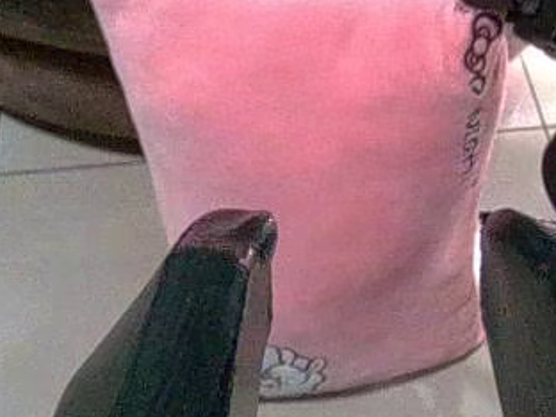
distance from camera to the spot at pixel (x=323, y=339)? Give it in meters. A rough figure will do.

Estimated at 0.55 m.

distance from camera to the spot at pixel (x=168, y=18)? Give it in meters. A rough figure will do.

Estimated at 0.40 m.

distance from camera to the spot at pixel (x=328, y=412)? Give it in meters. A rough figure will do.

Estimated at 0.63 m.

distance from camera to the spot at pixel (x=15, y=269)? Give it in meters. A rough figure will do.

Estimated at 0.69 m.

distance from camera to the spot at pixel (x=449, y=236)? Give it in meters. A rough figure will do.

Estimated at 0.50 m.

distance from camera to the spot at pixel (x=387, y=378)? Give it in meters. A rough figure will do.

Estimated at 0.64 m.

